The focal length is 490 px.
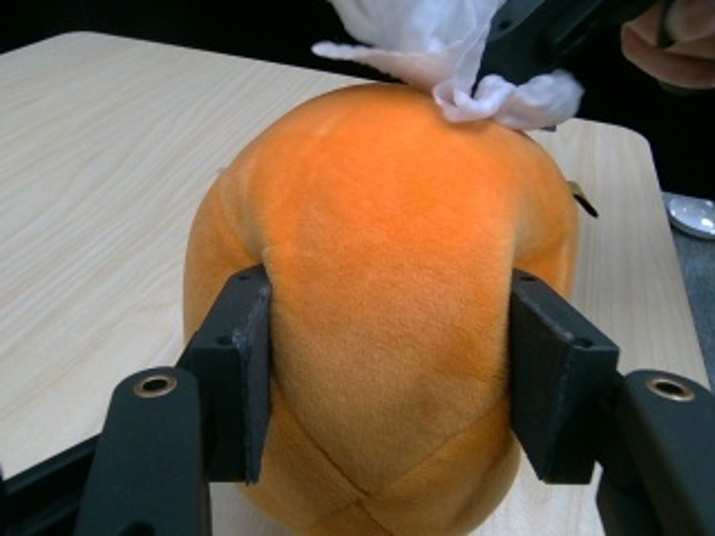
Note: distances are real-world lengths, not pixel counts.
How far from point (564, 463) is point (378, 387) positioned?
0.096 ft

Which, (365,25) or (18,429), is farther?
(18,429)

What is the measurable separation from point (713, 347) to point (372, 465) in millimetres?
1391

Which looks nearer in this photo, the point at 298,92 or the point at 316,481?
the point at 316,481

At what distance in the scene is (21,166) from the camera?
311 mm

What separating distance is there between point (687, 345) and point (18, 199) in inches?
14.69

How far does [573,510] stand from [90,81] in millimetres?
474

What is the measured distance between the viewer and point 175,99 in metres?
0.403

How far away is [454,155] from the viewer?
0.093 metres

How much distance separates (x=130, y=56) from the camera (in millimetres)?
475

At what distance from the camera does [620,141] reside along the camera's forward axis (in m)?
0.401

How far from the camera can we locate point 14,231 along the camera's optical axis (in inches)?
10.30

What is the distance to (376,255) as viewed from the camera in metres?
0.083

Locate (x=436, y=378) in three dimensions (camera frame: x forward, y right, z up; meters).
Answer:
(0.080, 0.013, -0.018)

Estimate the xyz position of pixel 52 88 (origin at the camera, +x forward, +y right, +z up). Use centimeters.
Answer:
(40.7, -26.4, 15.6)

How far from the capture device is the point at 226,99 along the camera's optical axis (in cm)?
40.9

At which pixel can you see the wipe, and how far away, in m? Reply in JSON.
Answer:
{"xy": [445, 56], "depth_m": 0.114}

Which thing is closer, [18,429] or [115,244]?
[18,429]

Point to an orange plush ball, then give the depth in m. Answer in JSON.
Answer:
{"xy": [389, 291], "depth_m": 0.081}
